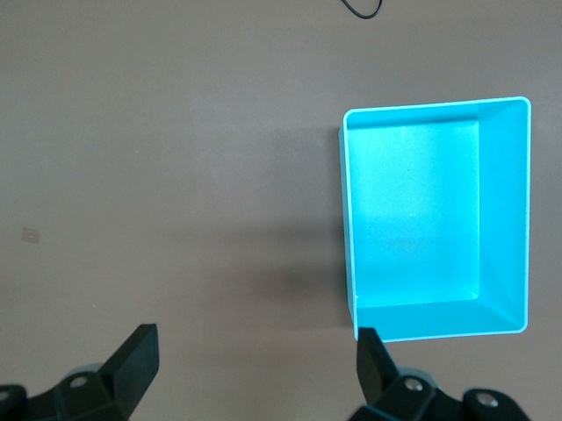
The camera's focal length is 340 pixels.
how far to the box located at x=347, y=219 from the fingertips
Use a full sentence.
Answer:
The distance from the fingertips to the box is 14.0 in.
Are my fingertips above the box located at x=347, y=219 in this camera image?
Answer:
No.
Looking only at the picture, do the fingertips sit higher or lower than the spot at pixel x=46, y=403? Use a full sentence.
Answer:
The fingertips are higher in the picture.
